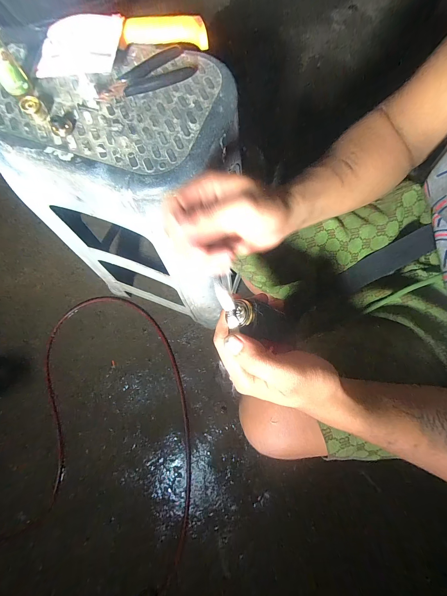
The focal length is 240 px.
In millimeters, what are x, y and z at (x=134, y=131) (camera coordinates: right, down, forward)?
(-107, -201, 293)

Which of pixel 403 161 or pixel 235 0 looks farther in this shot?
pixel 235 0

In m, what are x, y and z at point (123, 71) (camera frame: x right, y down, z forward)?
(-0.130, -0.295, 0.316)

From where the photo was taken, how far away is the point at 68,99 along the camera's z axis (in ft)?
1.00

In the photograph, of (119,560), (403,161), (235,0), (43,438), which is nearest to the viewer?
(403,161)

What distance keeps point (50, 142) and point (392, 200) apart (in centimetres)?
42.5

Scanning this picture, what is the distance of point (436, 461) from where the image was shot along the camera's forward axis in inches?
8.14

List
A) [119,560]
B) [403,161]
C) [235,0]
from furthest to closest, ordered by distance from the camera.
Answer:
[235,0] → [119,560] → [403,161]

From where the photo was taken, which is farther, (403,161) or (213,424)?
(213,424)

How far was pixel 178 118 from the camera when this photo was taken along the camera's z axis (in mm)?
298

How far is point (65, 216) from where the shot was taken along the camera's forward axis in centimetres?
43.3

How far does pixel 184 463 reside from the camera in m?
0.72

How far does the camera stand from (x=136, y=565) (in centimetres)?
67.6

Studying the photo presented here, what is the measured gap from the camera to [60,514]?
69.5 centimetres

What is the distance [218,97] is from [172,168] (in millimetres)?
121

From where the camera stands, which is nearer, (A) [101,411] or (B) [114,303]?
(A) [101,411]

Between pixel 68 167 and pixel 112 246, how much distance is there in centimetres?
23.2

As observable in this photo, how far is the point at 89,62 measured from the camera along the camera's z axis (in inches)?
11.79

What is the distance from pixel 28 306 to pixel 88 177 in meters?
0.80

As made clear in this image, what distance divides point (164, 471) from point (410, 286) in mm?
783

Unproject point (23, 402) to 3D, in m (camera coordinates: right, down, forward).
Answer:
(-0.656, 0.342, 0.796)

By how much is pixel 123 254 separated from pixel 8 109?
265 mm

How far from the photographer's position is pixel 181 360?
0.80 m
